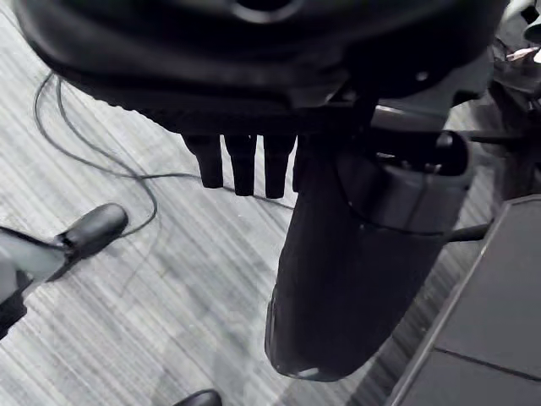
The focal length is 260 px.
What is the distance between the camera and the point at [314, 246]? roughly 2.7 in
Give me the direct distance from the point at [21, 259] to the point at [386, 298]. roughly 18.0 in
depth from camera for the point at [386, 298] roughly 2.7 in
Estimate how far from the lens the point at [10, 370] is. roughly 18.7 in
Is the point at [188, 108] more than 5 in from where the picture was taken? no
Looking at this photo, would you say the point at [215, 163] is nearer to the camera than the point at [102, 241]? yes
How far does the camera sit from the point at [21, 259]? roughly 13.1 in
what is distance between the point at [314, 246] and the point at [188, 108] roughly 1.8 in
